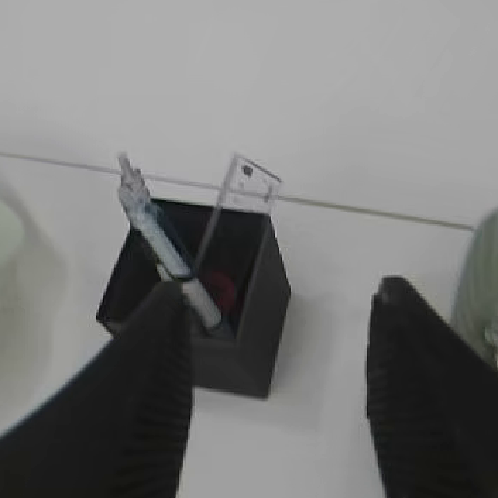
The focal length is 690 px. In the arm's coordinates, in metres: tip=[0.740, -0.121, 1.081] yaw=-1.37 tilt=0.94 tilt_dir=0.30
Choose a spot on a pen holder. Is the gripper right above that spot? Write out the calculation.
Pen holder: pixel (243, 364)
Going straight down, the gripper lands at: (339, 465)
Offset right in the picture ≈ -0.043 m
Offset up in the picture ≈ 0.041 m
Picture right, in the arm's axes = (cos(yaw), sin(yaw)) = (cos(-1.37), sin(-1.37)) = (0.199, -0.980)
Picture up, in the arm's axes = (-sin(yaw), cos(yaw)) = (0.980, 0.199)
Move = offset right · picture right + offset up · picture up = -0.043 · (0.199, -0.980) + 0.041 · (0.980, 0.199) = (0.032, 0.050) m
Target = tip + move = (0.740, -0.121) + (0.032, 0.050) = (0.772, -0.071) m
Length of the move = √(0.032² + 0.050²) = 0.059 m
Lined up (within 0.02 m)? 0.059 ≥ 0.02, so no
